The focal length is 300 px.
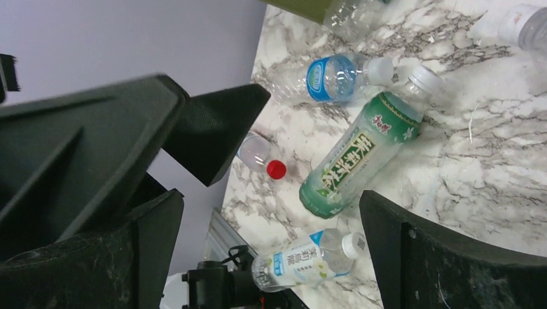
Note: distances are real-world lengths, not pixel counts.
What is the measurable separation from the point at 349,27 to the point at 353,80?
0.077m

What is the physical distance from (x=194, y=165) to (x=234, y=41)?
61.2 centimetres

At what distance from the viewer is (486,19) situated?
11.71 inches

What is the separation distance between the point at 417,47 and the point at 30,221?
39.3 cm

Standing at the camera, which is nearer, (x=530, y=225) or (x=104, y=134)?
(x=104, y=134)

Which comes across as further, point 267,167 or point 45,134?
point 267,167

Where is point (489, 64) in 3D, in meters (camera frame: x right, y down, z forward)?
(0.212, -0.088, 0.290)

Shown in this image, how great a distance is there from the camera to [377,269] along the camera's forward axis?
123 millimetres

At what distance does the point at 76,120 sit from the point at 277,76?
0.559 m

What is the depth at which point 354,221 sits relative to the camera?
40.5cm

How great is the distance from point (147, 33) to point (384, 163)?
22.29 inches

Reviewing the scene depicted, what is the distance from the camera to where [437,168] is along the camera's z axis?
0.319 meters

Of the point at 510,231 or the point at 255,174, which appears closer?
the point at 510,231

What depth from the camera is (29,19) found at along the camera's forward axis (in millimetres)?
558

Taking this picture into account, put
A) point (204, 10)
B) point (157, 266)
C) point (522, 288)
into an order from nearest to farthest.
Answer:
point (522, 288), point (157, 266), point (204, 10)

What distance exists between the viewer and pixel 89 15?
59.8 centimetres

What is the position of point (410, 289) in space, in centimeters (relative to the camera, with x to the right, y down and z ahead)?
(4.3, 4.2, 9.2)

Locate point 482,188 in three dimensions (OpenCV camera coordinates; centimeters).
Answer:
(19.9, 3.2, 27.9)

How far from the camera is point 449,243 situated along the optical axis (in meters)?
0.080

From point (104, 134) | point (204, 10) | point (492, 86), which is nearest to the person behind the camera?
point (104, 134)

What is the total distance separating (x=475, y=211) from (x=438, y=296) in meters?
0.255

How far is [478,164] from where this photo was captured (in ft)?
0.937

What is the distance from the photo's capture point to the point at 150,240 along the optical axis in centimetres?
11.4
